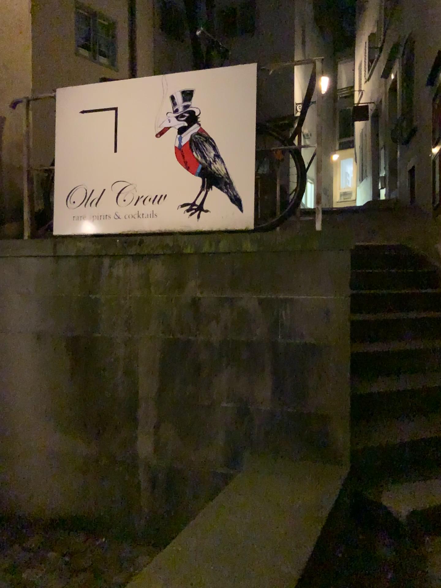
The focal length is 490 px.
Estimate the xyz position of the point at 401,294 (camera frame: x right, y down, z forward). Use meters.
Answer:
(1.62, 0.06, 4.33)

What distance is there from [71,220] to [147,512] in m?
1.76

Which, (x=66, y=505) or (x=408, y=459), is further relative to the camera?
(x=66, y=505)

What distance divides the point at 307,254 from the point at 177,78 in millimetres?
1279

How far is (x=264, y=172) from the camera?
9.14ft

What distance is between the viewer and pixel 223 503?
2.04 m

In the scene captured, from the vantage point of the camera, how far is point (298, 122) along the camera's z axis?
328cm

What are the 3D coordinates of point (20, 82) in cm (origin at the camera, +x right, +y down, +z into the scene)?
(-131, -135, 321)

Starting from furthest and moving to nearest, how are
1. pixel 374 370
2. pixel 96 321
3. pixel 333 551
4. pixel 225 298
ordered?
pixel 374 370 → pixel 96 321 → pixel 225 298 → pixel 333 551

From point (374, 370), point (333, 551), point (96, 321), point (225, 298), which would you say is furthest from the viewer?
point (374, 370)

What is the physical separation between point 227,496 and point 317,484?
1.40 ft

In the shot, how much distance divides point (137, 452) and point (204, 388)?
554mm

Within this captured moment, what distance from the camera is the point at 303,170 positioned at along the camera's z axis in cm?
281

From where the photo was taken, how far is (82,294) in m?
2.87

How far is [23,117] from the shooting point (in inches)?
126

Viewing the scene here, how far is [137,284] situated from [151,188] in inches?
22.0

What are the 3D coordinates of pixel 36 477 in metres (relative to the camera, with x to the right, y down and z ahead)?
(-1.12, 1.17, 2.99)

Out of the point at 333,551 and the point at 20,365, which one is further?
the point at 20,365

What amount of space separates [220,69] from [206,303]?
1.32 metres

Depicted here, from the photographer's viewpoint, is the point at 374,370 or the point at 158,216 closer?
the point at 158,216

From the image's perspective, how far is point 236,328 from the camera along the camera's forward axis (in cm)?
261

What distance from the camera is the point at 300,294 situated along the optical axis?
250 cm

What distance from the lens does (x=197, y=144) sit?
2.73 m
